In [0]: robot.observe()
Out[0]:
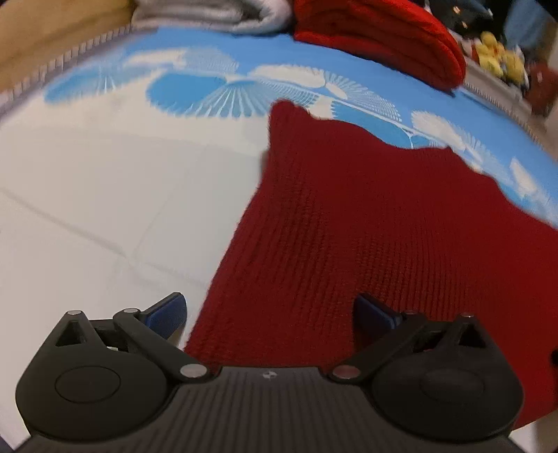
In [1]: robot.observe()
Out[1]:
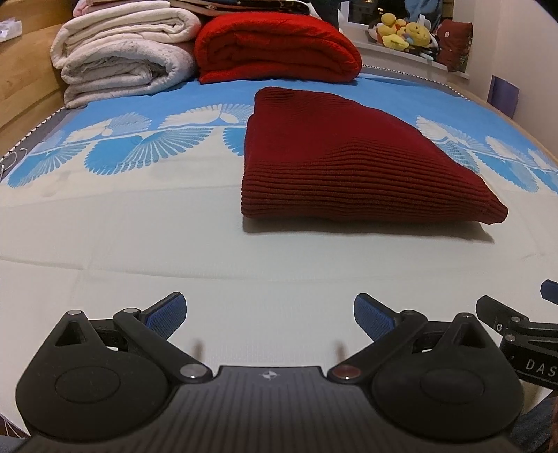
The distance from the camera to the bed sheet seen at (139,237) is 27.5 centimetres.
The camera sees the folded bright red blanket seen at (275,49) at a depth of 70.8 centimetres.
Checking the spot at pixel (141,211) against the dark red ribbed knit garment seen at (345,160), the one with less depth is the dark red ribbed knit garment seen at (345,160).
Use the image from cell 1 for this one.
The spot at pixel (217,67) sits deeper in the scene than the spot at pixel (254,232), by 46.6 centimetres.
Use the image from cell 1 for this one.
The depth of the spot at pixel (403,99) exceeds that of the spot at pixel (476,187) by 49.0 centimetres.
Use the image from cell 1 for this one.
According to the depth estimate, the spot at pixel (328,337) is 20.2 centimetres from the camera.
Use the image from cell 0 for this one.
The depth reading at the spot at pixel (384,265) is 15.8 centimetres.
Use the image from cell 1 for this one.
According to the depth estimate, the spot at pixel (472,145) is 51.0 centimetres from the camera.
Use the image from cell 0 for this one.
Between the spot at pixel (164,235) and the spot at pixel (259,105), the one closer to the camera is the spot at pixel (164,235).
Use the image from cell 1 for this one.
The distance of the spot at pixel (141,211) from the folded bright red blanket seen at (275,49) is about 72.7 centimetres.
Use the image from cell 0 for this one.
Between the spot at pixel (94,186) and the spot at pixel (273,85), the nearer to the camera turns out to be the spot at pixel (94,186).
